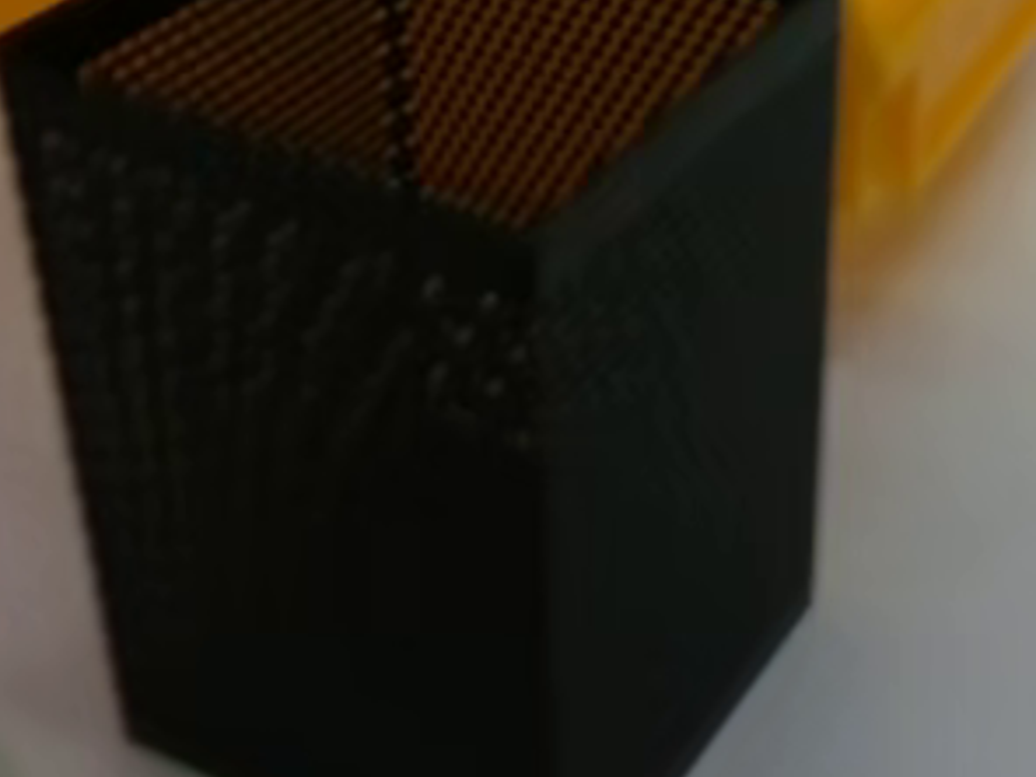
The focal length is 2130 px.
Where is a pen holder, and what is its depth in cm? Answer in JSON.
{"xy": [449, 477], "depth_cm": 23.1}
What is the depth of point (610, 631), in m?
0.25
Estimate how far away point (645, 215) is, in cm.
22.9
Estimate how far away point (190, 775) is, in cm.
28.6
